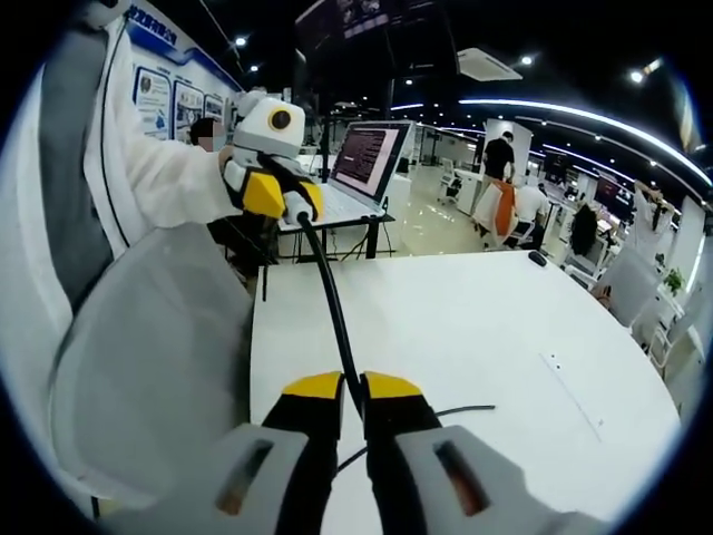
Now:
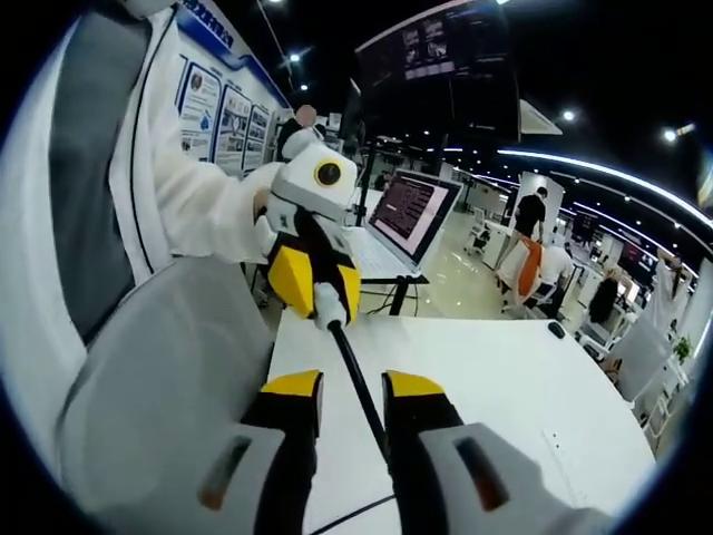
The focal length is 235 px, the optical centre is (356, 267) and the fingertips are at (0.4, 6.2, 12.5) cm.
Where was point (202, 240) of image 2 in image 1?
[175, 207]
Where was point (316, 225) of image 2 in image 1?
[276, 163]
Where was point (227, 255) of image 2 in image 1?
[200, 218]
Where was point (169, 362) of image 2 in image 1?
[154, 331]
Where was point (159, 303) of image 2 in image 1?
[138, 273]
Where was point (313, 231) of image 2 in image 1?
[274, 166]
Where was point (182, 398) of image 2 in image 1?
[170, 368]
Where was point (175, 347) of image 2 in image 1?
[158, 315]
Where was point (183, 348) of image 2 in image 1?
[165, 317]
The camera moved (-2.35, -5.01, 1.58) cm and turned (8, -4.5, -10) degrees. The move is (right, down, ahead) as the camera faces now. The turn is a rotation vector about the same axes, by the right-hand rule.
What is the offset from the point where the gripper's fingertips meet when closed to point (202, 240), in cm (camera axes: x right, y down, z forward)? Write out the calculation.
In image 1: (175, 207)
Lens distortion: too large to triangulate
Estimated depth ≈ 26.1 cm
Right of the camera ≈ -20.5 cm
Down from the camera ≈ -3.7 cm
From the fingertips = (right, down, depth) - fingertips = (-20.5, -3.7, 26.1) - (0.4, 6.2, 12.5) = (-20.9, -9.9, 13.6) cm
Between the fingers? no
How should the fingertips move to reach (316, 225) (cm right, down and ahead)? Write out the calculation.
In image 1: (276, 163)
Lens distortion: too large to triangulate
Estimated depth ≈ 21.2 cm
Right of the camera = (x - centre x) * depth / focal length = (316 - 356) * 21.2 / 235 = -3.6 cm
Down from the camera = (y - centre y) * depth / focal length = (225 - 267) * 21.2 / 235 = -3.8 cm
From the fingertips = (right, down, depth) - fingertips = (-3.6, -3.8, 21.2) - (0.4, 6.2, 12.5) = (-4.0, -10.0, 8.7) cm
Between the fingers? no
